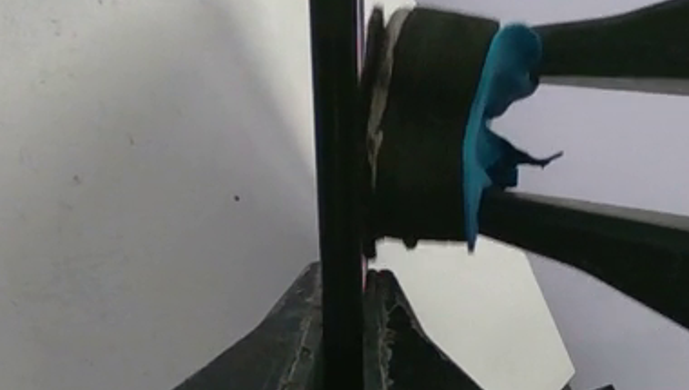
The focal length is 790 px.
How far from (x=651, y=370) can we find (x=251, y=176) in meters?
0.451

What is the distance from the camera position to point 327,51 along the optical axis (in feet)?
0.311

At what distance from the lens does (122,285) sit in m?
0.295

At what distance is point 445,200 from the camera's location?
0.114m

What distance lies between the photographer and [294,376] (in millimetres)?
93

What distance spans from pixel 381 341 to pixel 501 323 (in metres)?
0.481

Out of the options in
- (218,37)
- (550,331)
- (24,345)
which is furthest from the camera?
(550,331)

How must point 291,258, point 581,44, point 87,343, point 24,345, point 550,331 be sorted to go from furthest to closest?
point 550,331 > point 291,258 > point 87,343 > point 24,345 > point 581,44

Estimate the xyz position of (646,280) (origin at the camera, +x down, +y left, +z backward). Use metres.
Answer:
(0.013, -0.046, -0.116)

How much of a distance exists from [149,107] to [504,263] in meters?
0.354

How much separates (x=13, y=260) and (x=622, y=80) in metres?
0.209

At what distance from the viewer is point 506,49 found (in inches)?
4.74

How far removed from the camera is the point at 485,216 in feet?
0.441

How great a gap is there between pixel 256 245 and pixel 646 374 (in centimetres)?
44.9

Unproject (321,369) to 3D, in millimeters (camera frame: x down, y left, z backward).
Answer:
(24, 3, -107)

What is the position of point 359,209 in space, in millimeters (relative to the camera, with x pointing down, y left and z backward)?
(2, -2, -103)

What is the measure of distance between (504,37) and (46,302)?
0.202 meters

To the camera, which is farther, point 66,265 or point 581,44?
point 66,265

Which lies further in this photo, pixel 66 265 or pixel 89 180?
pixel 89 180

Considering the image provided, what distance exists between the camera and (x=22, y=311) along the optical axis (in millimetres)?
258

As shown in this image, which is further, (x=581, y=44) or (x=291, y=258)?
(x=291, y=258)

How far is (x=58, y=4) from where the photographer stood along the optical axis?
12.90 inches

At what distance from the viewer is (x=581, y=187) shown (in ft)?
2.218
